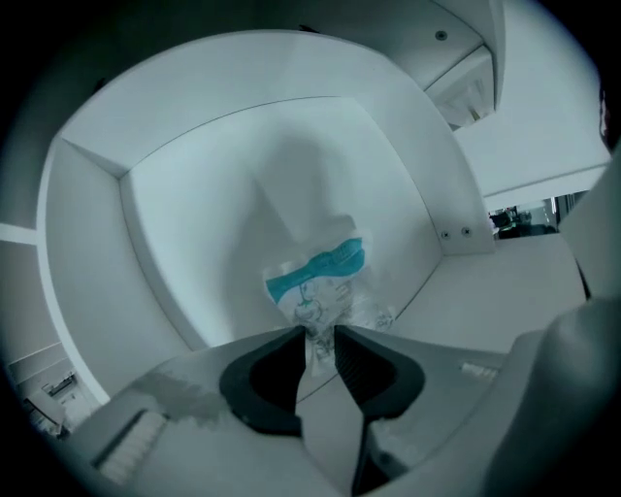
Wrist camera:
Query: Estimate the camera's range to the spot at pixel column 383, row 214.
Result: About 14.3 cm from the camera.
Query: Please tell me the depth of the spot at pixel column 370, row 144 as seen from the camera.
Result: Roughly 13.7 cm.
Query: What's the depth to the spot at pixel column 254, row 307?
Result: Roughly 10.7 cm.
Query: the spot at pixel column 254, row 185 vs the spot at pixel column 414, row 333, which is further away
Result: The spot at pixel column 414, row 333 lies farther out.
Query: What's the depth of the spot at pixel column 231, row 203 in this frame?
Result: 10.2 cm, roughly.
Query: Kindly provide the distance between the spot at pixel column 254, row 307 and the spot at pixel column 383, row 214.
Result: I get 15.1 cm.
